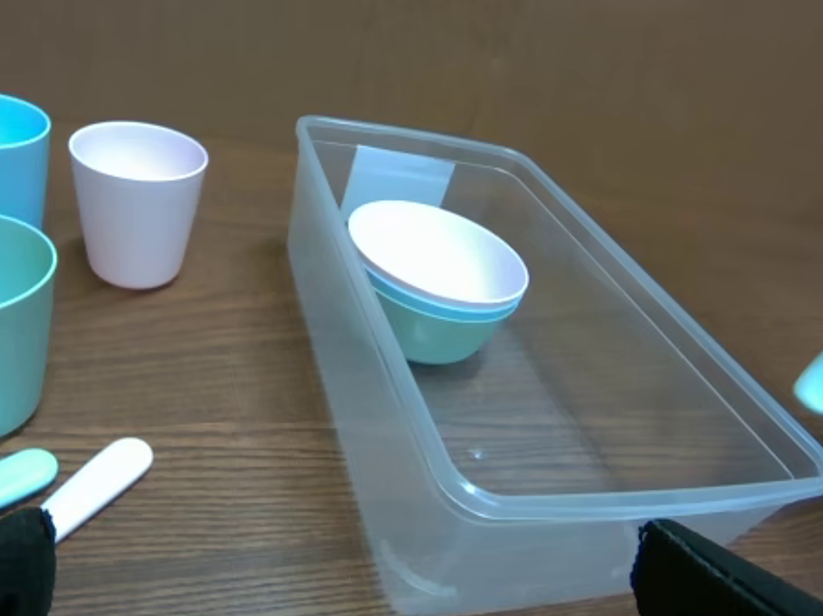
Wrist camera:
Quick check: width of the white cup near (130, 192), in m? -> 0.064
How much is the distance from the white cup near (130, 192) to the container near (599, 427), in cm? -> 30.5
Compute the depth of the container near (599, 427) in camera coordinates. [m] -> 0.362
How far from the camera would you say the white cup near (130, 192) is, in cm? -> 31.7
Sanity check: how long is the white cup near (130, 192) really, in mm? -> 102
